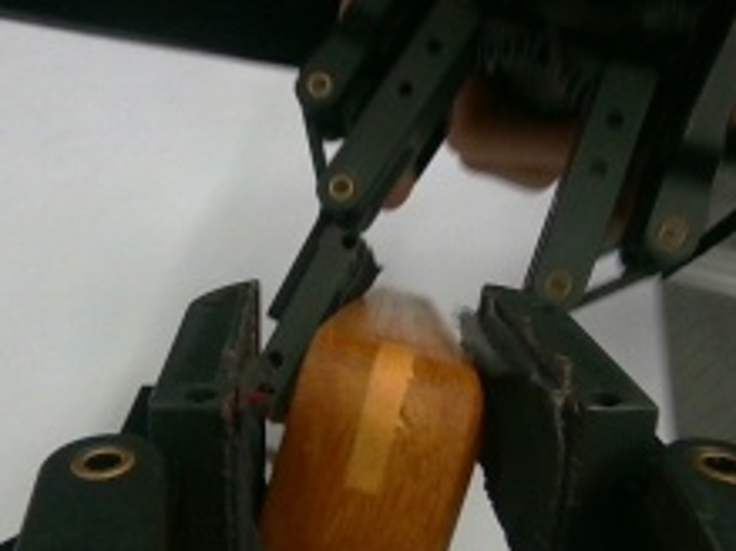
pixel [65, 478] distance to camera (inches): 2.5
depth of pixel [394, 448] (inches): 3.2
pixel [394, 448] to pixel [65, 478] dist (inches): 1.4
closer: pixel [119, 233] or pixel [556, 468]: pixel [556, 468]
